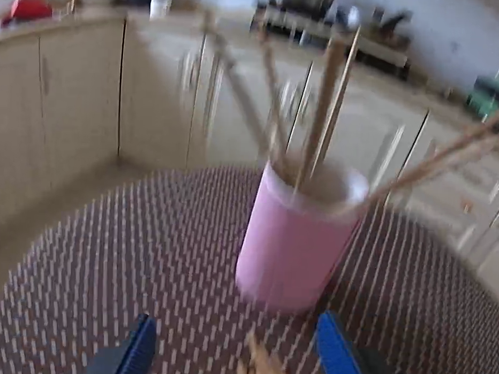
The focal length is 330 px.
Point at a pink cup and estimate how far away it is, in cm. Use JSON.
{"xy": [296, 241], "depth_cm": 22.3}
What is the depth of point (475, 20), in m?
0.92
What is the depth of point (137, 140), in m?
1.46
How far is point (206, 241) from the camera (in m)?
0.33
